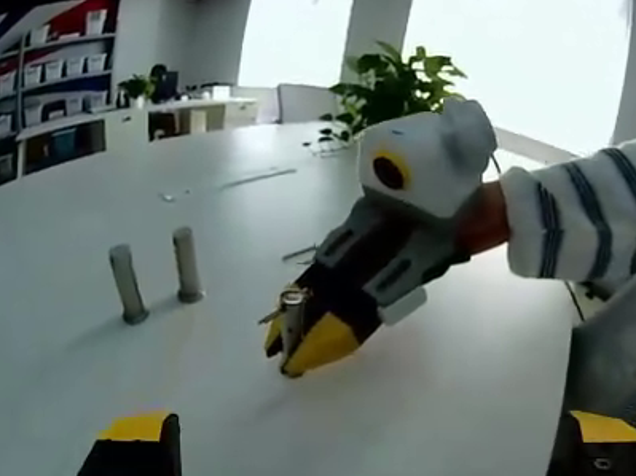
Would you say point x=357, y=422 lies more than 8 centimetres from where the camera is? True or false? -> true
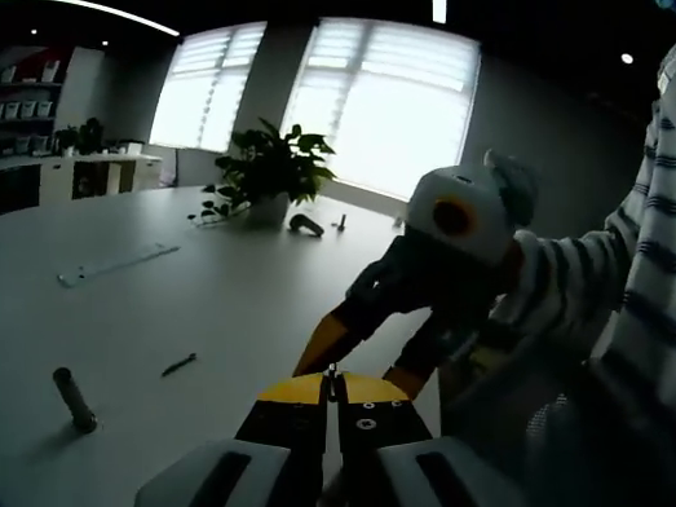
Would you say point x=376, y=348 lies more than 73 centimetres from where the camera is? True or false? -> false
